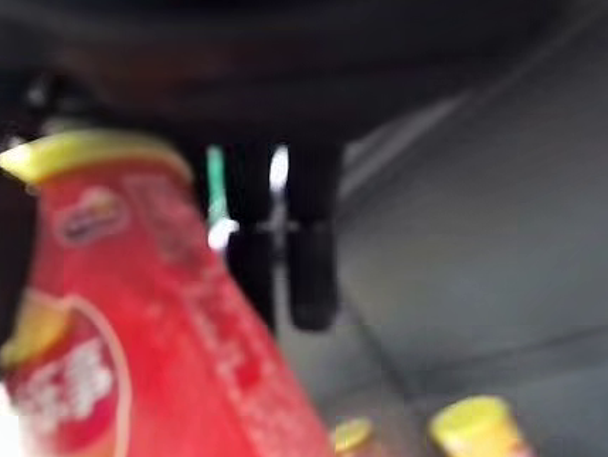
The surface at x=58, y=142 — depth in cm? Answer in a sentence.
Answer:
The distance between the camera and the surface at x=58, y=142 comes out to 7.0 centimeters.
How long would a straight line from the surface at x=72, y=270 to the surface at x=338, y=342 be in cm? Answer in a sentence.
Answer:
The Euclidean distance from the surface at x=72, y=270 to the surface at x=338, y=342 measures 66.0 centimeters.
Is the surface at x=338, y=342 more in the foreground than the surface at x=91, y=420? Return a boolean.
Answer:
false
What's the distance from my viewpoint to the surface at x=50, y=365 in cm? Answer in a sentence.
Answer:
The distance between the camera and the surface at x=50, y=365 comes out to 6.3 centimeters.
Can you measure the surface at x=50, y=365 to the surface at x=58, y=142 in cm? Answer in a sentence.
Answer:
The surface at x=50, y=365 and the surface at x=58, y=142 are 3.8 centimeters apart.
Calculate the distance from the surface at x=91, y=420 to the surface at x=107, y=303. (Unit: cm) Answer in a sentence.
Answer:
The distance separating the surface at x=91, y=420 and the surface at x=107, y=303 is roughly 1.8 centimeters.
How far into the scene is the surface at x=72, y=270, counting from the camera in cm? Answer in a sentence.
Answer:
From the viewpoint of this photo, the surface at x=72, y=270 is 6.4 centimeters away.
